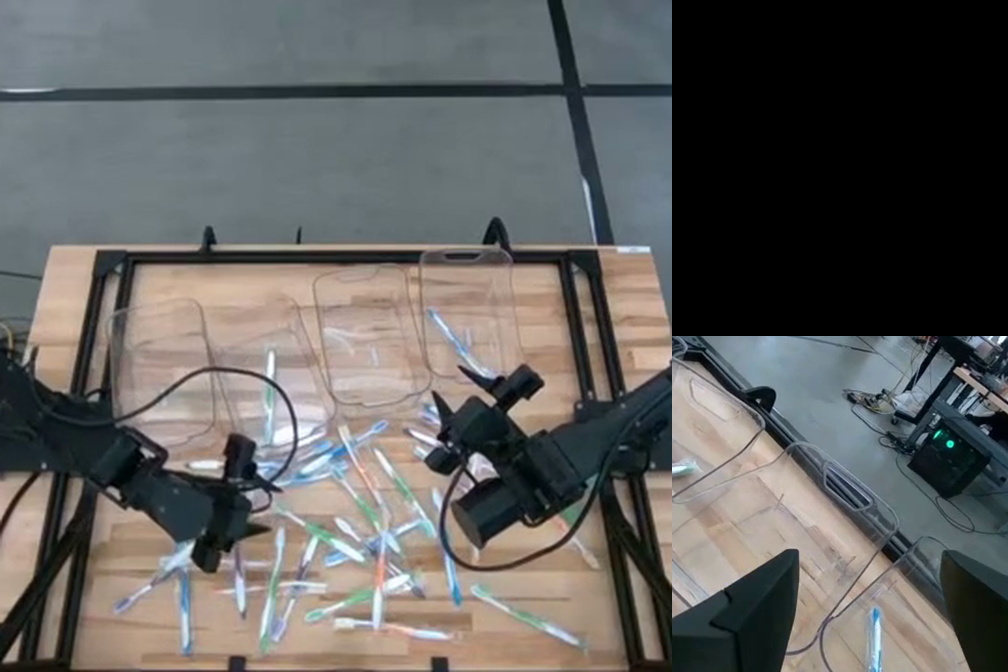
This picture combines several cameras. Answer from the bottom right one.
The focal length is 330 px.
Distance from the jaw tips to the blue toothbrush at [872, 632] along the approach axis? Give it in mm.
233 millimeters
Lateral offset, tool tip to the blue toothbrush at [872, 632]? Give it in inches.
1.3 inches to the right
